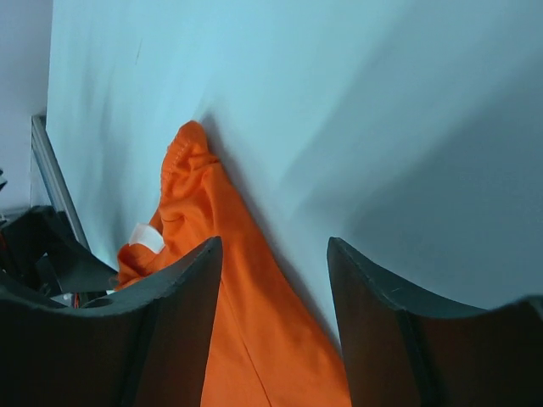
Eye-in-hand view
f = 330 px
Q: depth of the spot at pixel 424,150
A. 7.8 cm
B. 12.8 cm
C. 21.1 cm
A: B
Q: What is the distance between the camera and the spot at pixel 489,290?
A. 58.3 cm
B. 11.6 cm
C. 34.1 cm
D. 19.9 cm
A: B
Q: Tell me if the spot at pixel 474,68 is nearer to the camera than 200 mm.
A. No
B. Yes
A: B
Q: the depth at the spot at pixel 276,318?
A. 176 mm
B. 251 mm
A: A
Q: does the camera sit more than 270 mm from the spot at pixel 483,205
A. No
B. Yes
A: A
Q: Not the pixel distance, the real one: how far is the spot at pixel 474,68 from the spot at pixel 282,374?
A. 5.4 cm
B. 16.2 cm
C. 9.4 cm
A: B
